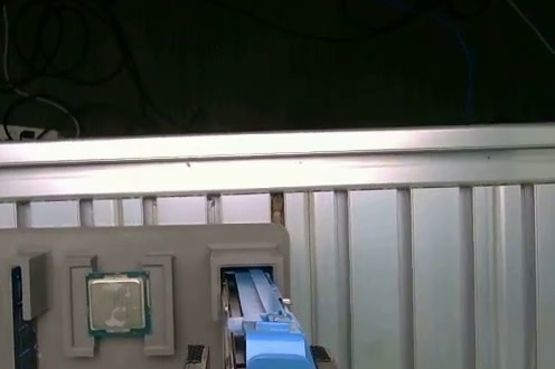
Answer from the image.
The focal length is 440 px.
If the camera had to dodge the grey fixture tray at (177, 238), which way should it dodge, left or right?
Right
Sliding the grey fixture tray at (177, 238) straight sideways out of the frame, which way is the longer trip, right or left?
Right
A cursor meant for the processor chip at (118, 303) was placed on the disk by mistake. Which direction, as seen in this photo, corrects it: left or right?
Left
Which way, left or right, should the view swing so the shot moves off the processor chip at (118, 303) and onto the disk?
Right
